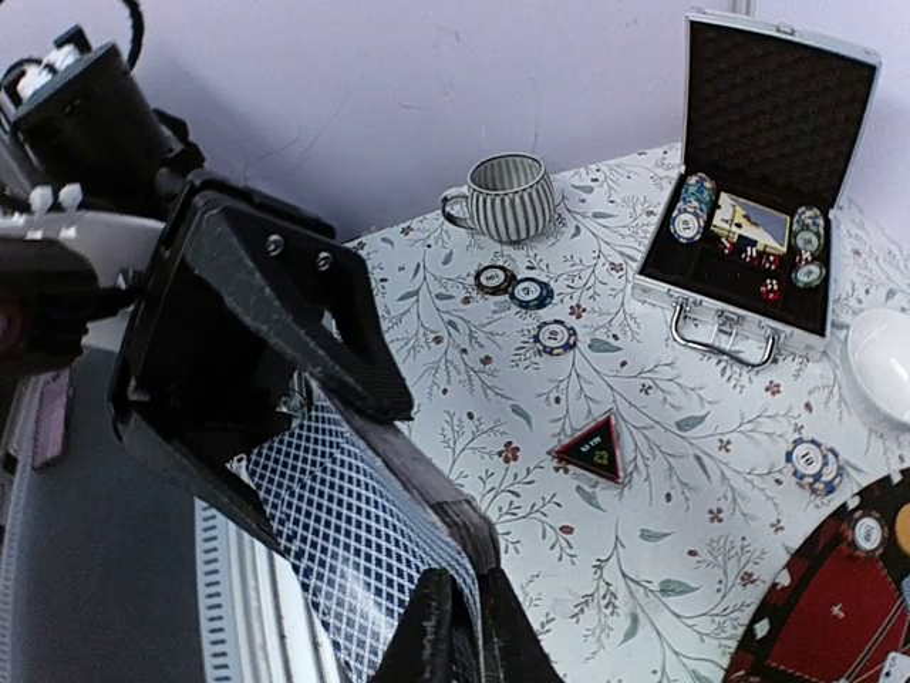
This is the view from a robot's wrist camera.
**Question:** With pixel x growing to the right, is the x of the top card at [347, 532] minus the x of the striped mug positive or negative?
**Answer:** negative

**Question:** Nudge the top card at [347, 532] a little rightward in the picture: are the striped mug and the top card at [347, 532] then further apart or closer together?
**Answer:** closer together

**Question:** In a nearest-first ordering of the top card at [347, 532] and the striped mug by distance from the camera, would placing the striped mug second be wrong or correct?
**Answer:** correct

